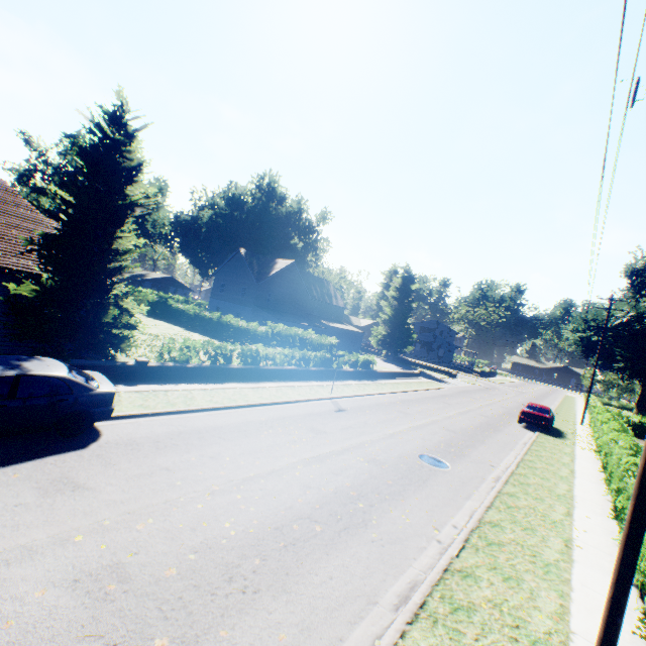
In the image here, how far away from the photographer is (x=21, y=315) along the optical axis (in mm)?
10891

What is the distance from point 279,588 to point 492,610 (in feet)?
12.0

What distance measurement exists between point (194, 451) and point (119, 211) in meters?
9.24

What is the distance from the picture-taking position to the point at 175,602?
4.48m

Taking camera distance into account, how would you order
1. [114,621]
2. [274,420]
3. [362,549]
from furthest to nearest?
[274,420] > [362,549] > [114,621]

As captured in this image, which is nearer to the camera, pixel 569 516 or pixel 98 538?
pixel 98 538

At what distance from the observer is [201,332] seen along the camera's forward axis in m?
33.5

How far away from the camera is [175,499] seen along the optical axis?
6.61 meters

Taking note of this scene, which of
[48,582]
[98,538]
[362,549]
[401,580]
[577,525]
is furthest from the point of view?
[577,525]

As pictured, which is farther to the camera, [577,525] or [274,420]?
[274,420]

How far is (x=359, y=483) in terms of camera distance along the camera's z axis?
29.6 feet

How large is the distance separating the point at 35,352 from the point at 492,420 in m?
25.0

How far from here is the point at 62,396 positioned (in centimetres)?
776

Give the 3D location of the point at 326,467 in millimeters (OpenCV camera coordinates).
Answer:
(104, 4278, 9539)

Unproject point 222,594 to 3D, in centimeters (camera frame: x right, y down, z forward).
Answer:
(-148, 400, 476)

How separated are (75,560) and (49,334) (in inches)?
374

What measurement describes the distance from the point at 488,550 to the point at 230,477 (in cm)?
606

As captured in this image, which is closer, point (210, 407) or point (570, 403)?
point (210, 407)

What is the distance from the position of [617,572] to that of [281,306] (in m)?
42.9

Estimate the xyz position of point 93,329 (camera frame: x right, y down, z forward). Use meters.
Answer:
(-8.72, 0.25, 12.27)

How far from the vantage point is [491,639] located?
4.90 m

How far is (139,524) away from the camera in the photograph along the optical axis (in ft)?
18.8

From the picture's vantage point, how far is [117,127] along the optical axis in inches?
494
